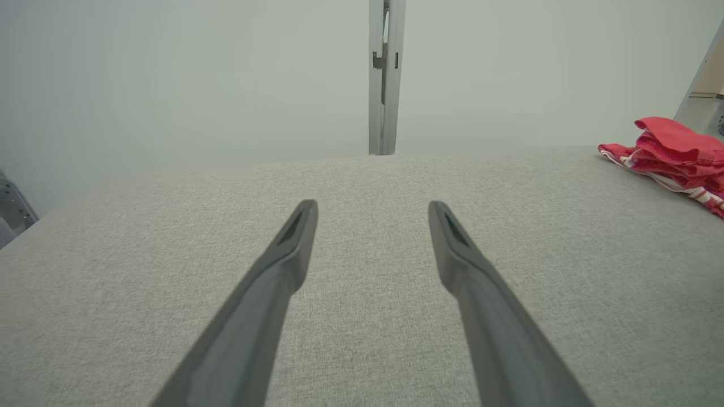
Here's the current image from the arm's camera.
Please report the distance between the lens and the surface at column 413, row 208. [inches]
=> 12.6 inches
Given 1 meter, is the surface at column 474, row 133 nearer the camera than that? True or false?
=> True
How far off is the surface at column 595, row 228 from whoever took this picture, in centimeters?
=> 29.0 centimeters
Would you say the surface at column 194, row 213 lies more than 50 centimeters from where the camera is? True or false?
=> False
